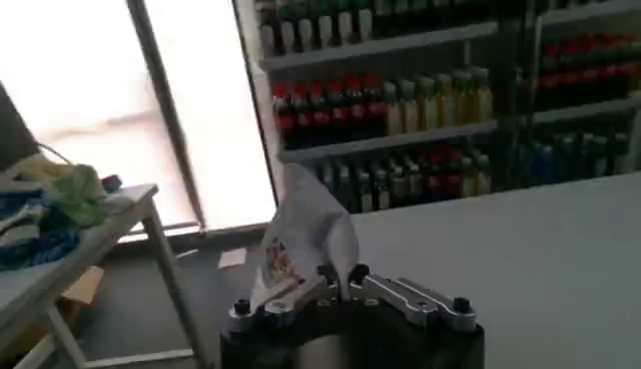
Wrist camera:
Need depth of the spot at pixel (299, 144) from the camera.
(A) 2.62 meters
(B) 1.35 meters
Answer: (B)
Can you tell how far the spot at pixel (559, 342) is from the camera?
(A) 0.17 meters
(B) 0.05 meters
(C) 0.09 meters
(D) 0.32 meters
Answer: (D)
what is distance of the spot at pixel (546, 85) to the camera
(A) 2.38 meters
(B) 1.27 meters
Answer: (B)
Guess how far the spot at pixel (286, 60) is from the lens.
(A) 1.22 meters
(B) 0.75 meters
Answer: (A)
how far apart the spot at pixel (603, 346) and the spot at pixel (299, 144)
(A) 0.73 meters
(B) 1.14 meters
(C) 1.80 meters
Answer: (B)
